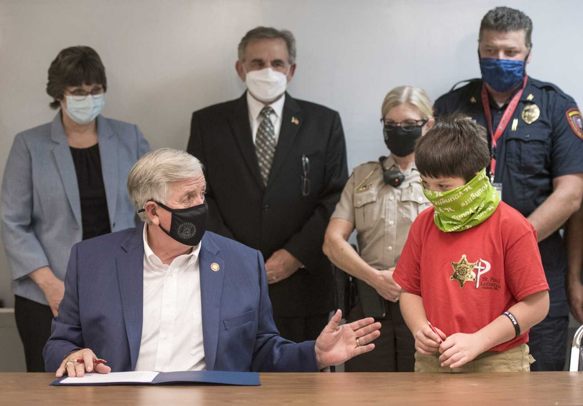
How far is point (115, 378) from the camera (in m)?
2.07
